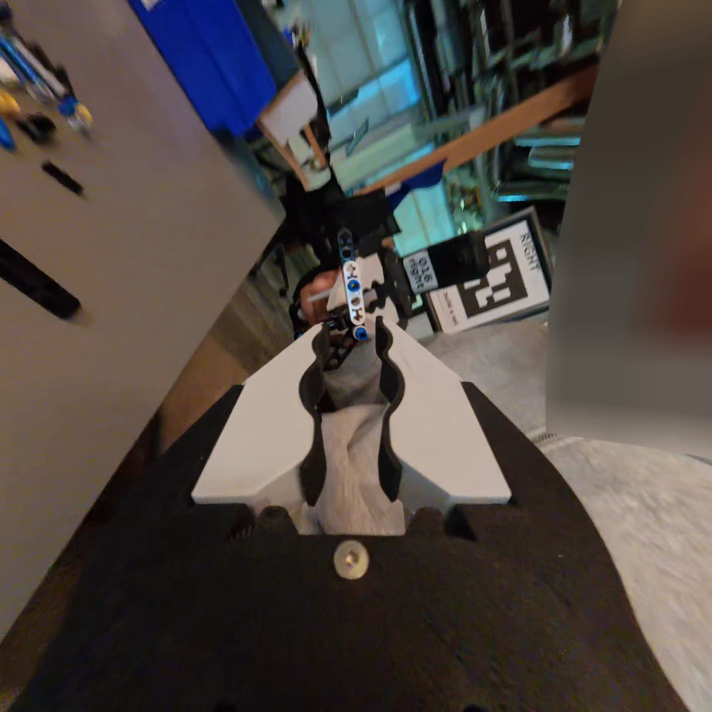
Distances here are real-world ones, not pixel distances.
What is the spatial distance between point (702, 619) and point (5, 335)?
0.986 feet

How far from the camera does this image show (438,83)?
4.92 metres

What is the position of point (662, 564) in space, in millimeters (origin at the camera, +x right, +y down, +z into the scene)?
(147, 100, 143)

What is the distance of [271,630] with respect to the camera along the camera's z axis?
0.04 m

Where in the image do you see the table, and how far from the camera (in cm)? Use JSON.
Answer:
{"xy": [135, 231], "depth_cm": 19.2}

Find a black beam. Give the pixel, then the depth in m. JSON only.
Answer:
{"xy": [35, 285], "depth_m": 0.118}

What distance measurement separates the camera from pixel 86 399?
0.413 feet

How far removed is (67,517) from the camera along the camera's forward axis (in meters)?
0.10

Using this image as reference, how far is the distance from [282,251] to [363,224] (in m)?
0.66

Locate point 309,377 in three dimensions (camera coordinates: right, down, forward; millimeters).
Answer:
(-16, 7, 99)

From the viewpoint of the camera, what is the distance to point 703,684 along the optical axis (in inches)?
4.61

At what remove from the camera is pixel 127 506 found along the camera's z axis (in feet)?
0.20

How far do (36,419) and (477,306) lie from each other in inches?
30.73

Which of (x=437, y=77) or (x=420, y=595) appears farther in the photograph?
(x=437, y=77)

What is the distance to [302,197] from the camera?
6.873ft

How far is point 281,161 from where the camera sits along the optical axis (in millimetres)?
3948

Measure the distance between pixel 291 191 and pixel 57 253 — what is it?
7.165ft

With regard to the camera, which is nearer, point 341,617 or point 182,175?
point 341,617
